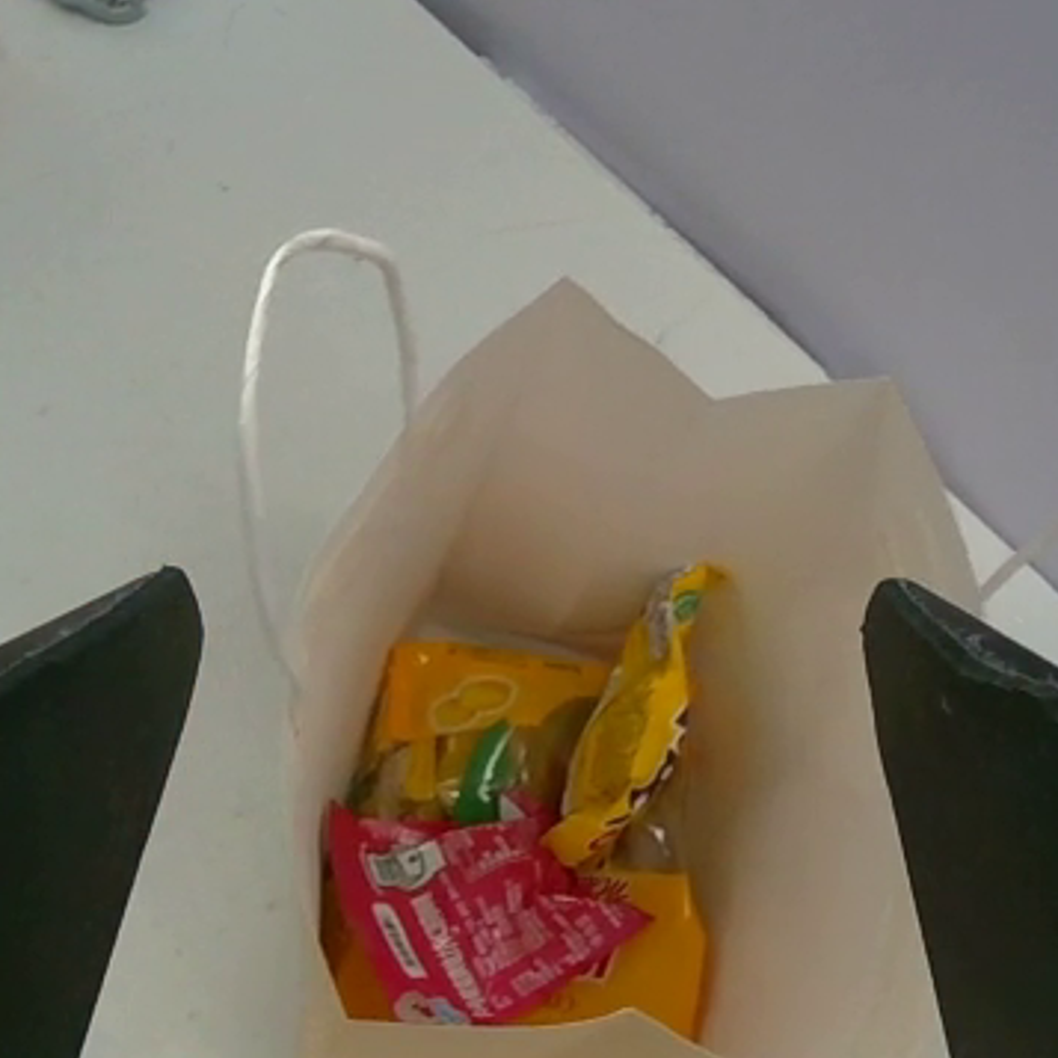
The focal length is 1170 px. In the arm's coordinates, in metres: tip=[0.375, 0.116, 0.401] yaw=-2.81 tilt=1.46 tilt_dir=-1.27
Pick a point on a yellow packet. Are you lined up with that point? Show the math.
Yellow packet: pixel (626, 754)
Where the gripper would land if it went straight down: (318, 1016)
Error right in the picture ~ 0.092 m
Error up in the picture ~ 0.075 m
Picture right, in the arm's axes = (cos(yaw), sin(yaw)) = (cos(-2.81), sin(-2.81)) = (-0.946, -0.326)
Picture up, in the arm's axes = (-sin(yaw), cos(yaw)) = (0.326, -0.946)
Move = error right * picture right + error up * picture up = 0.092 * (-0.946, -0.326) + 0.075 * (0.326, -0.946) = (-0.063, -0.101) m
Goal = tip + move = (0.375, 0.116) + (-0.063, -0.101) = (0.312, 0.015) m
Distance to move = sqrt((-0.063)**2 + (-0.101)**2) = 0.119 m
Lined up (within 0.02 m)? 0.119 >= 0.02, so no
